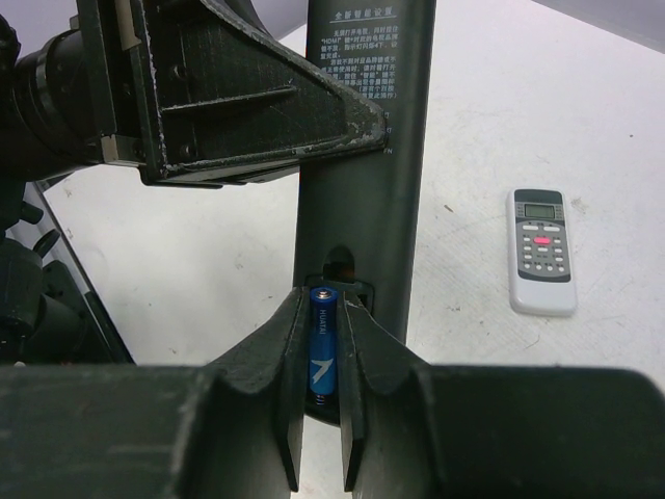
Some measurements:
If someone meant to list the white remote and the blue battery at (322, 296) from left to right but mistakenly went right to left, which would they name first, the blue battery at (322, 296) or the white remote?
Answer: the white remote
If the photo were cut vertically halfway between the white remote and the blue battery at (322, 296), would the white remote be on the right or left piece?
Answer: right
Would it be correct to say the blue battery at (322, 296) sits farther from the lens than the white remote?
Answer: no
If this were one lens of a stereo pair, which would show the larger disparity between left and right images: the white remote or the blue battery at (322, 296)?
Answer: the blue battery
